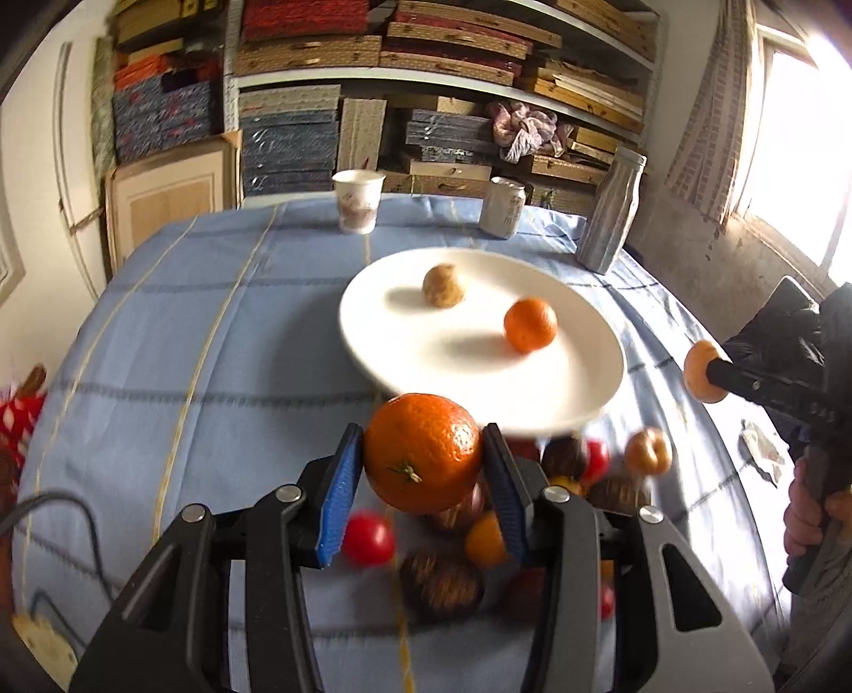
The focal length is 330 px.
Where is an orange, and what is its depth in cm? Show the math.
Pixel: (421, 441)
Opposite edges: (363, 453), (480, 453)
Apparent size = 480 - 363 = 117 px
True size ≈ 4.0 cm
Depth = focal length * true size / apparent size = 330 * 4.0 / 117 = 11.3 cm
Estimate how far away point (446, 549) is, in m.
0.17
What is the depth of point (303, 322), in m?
0.30
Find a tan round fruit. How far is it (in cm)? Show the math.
Pixel: (442, 287)
Opposite edges: (434, 266), (449, 307)
Apparent size = sqrt((449 - 434)^2 + (307 - 266)^2) = 44 px
True size ≈ 4.2 cm
Depth = focal length * true size / apparent size = 330 * 4.2 / 44 = 31.5 cm
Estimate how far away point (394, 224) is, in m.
0.49
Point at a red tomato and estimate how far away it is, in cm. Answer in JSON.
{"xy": [368, 540], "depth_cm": 14.6}
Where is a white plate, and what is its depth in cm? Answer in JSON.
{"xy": [409, 345], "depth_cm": 27.9}
